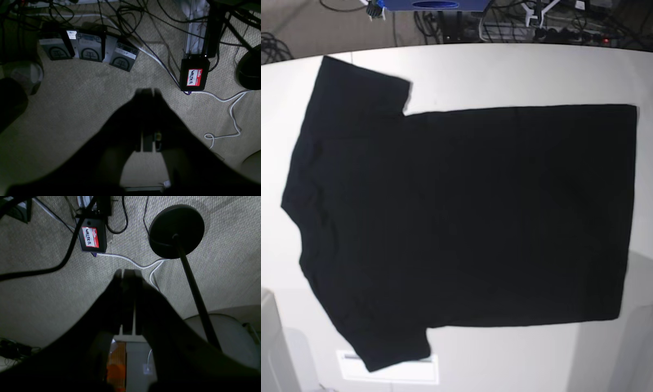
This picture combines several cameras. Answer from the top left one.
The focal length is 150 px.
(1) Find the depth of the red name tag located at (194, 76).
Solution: Roughly 56 centimetres
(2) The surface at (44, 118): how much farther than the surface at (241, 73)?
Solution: Roughly 25 centimetres
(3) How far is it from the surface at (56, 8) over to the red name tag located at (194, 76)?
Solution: Roughly 56 centimetres
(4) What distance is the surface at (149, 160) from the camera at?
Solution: Roughly 106 centimetres
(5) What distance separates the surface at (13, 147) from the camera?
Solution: Roughly 111 centimetres
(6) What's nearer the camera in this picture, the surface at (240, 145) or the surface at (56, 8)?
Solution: The surface at (56, 8)
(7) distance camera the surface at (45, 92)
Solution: Roughly 78 centimetres
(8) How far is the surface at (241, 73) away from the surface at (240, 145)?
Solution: Roughly 62 centimetres
